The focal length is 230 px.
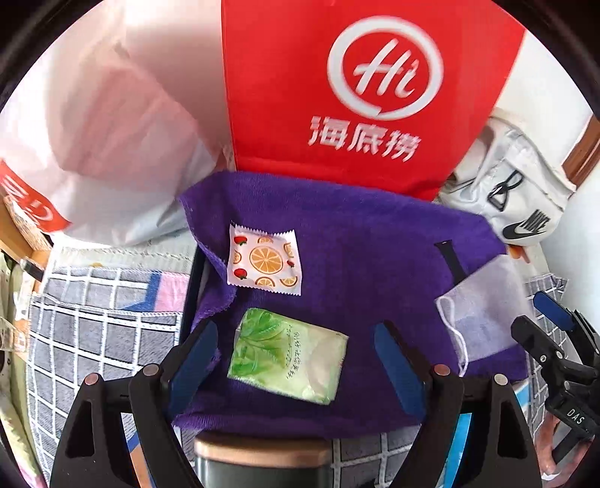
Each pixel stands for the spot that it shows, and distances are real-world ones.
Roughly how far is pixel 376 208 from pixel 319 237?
67 millimetres

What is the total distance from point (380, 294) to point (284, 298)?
87 mm

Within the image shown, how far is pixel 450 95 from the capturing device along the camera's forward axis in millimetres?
114

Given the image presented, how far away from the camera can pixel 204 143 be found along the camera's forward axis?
182 mm

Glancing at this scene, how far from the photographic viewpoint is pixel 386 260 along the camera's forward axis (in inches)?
8.51

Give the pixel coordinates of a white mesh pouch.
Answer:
[484,319]

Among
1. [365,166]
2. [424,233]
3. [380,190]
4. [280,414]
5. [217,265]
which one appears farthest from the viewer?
[424,233]

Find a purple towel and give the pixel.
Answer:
[375, 263]

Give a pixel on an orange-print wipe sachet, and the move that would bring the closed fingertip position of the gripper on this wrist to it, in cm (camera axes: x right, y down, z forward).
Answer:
[264,263], offset (-2.5, -3.3, 5.5)

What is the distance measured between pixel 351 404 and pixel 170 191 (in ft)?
0.738

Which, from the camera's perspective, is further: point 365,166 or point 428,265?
point 428,265

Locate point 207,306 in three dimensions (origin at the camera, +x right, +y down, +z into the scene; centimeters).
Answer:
(-6.2, 3.1, 15.1)

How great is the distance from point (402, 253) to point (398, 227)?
3.0 centimetres

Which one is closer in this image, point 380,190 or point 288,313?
point 288,313

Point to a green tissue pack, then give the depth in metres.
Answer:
(287, 360), 0.144 metres

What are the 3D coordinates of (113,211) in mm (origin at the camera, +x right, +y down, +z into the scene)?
(-140, -37, 132)

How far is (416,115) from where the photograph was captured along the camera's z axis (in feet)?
0.453

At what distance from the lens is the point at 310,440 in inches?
4.07

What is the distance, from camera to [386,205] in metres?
0.217

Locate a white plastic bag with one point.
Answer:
(94, 131)

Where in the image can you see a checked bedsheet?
(94,319)

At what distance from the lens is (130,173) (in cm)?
12.0

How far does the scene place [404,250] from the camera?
0.736ft
